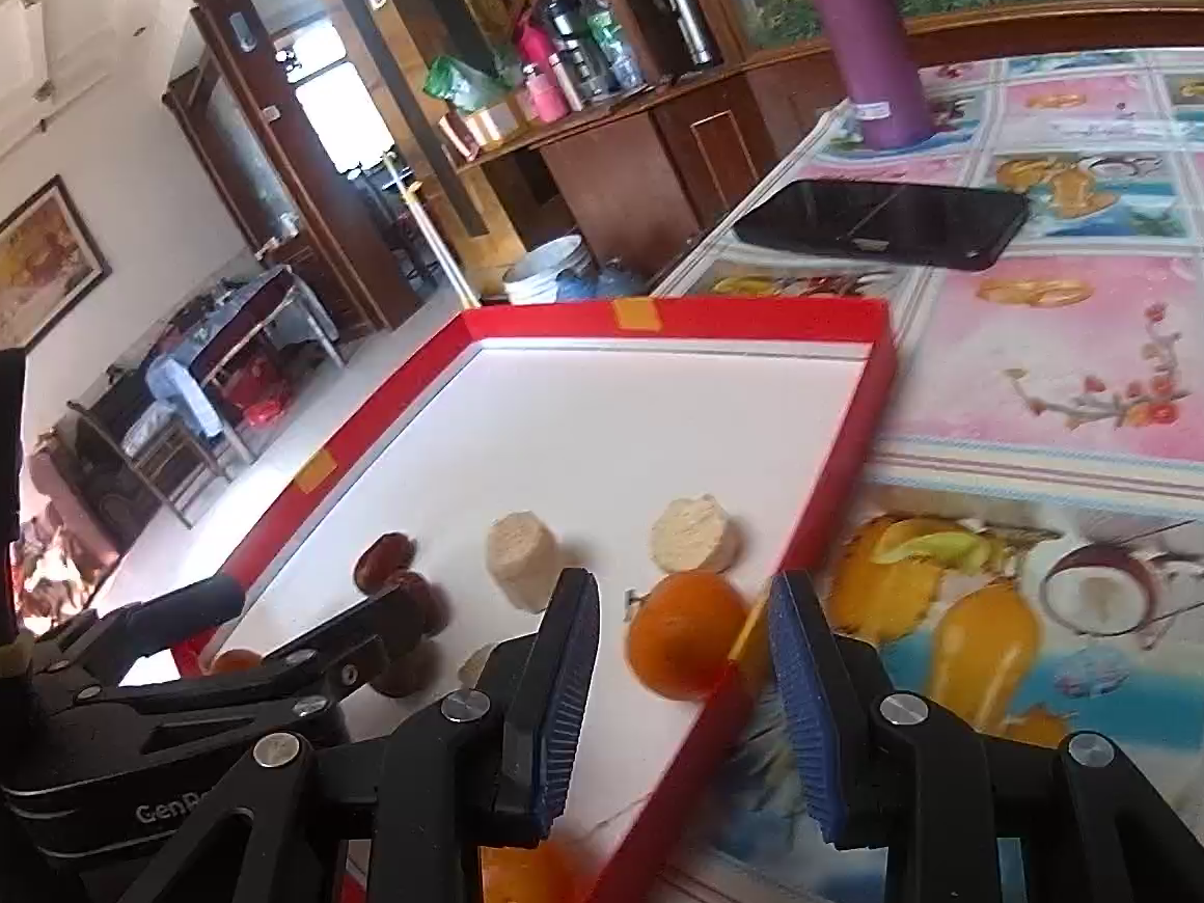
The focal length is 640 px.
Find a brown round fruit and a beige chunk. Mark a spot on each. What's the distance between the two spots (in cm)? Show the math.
Brown round fruit: at (689, 621), depth ≈ 14.9 cm
Beige chunk: at (694, 537), depth ≈ 19.0 cm
Offset in the image plane ≈ 1.4 cm
Depth offset = 19.0 - 14.9 = 4.1 cm
Straight-line distance = sqrt(offset in the image plane^2 + depth offset^2) = sqrt(1.4^2 + 4.1^2) = 4.3 cm
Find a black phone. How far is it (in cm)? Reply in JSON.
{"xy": [845, 218], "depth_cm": 33.9}
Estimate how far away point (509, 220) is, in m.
2.04
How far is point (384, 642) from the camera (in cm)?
14.2
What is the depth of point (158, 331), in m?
3.46
